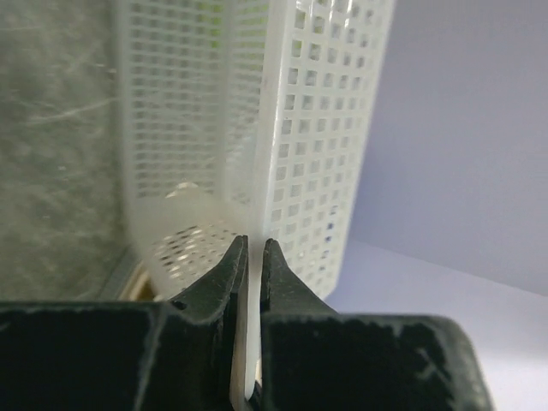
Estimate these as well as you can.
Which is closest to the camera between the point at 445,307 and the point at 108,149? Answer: the point at 108,149
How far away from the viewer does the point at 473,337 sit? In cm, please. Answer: 94.2 cm
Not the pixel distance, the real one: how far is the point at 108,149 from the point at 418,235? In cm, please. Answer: 95.5 cm
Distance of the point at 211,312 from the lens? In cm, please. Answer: 7.3 cm
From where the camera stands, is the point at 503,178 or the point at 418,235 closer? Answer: the point at 503,178
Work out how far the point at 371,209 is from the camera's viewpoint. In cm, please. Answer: 105.0 cm
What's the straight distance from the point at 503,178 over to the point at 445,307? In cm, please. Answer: 42.9 cm
